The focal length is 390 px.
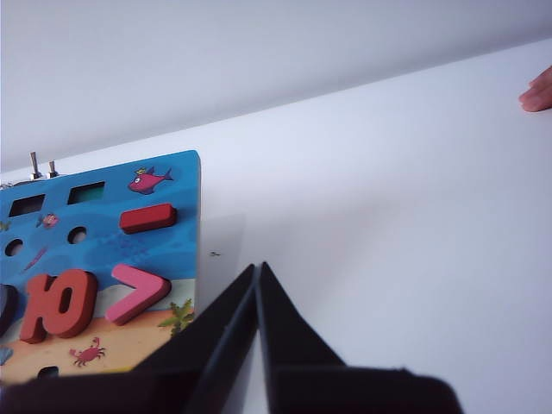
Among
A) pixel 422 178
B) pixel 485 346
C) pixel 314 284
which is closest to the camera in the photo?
pixel 485 346

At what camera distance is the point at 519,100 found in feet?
1.26

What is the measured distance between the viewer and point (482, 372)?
214mm

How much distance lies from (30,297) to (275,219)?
0.606 feet

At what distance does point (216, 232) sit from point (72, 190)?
118 mm

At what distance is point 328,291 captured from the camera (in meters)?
0.27

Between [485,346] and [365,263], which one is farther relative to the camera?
[365,263]

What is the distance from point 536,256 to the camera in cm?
25.7

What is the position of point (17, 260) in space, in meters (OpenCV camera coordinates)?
(-0.174, 0.037, 0.260)

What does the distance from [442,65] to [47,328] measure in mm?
532

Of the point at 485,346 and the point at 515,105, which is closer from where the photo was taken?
the point at 485,346

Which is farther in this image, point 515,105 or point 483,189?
point 515,105

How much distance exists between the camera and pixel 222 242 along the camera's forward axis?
334 millimetres

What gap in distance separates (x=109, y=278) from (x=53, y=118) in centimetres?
45.0

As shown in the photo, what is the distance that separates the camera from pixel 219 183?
41.1cm

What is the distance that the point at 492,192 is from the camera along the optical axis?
304 mm

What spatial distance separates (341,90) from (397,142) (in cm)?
16.4

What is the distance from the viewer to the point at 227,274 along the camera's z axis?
30.3 centimetres

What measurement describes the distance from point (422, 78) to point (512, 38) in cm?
14.6

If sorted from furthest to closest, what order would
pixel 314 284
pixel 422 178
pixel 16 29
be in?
pixel 16 29, pixel 422 178, pixel 314 284

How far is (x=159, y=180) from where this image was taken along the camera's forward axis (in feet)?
0.90

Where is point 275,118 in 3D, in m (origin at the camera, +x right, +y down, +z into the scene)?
(-0.007, -0.112, 0.503)

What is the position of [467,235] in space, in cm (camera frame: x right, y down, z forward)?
(13.3, 2.1, 28.1)
